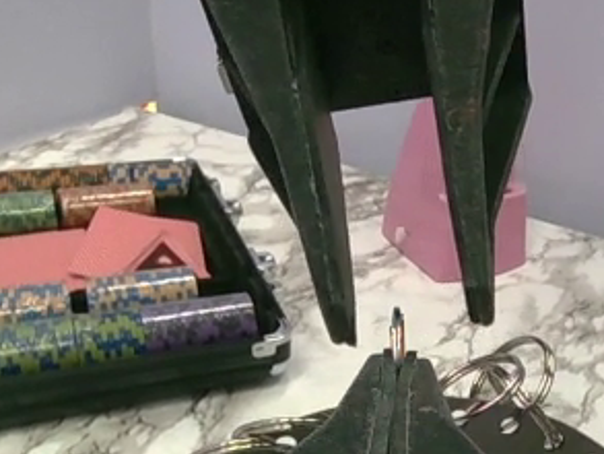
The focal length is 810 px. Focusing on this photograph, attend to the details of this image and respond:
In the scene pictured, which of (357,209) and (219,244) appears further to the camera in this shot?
(357,209)

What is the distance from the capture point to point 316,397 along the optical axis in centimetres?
50.3

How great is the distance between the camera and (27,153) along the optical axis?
84.9cm

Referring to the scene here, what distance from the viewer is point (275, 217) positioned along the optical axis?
0.736 m

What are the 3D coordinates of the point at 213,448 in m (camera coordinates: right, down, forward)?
(-0.048, 0.123, 0.452)

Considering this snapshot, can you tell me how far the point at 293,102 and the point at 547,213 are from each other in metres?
0.688

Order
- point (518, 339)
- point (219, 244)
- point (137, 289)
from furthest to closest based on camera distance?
point (219, 244) > point (518, 339) > point (137, 289)

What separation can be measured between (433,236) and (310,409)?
20.8 centimetres

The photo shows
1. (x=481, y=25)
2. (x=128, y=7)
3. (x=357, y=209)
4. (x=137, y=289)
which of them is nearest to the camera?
(x=481, y=25)

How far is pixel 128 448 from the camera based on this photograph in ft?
1.505

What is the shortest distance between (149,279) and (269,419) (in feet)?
0.406

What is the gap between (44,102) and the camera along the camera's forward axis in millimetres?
890

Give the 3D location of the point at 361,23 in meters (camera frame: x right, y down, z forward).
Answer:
(0.015, -0.050, 0.202)

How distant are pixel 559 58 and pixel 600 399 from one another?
36.3 cm

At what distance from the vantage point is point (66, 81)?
906 millimetres

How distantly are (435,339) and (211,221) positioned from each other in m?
0.196

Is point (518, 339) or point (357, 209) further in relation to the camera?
point (357, 209)

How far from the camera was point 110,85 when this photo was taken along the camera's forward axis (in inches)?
37.91

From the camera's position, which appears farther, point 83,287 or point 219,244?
point 219,244

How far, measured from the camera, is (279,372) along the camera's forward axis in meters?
0.510

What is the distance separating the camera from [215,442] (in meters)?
0.463

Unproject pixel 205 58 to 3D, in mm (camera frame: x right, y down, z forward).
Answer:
(-107, -191, 969)

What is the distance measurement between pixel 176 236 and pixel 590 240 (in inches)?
14.56
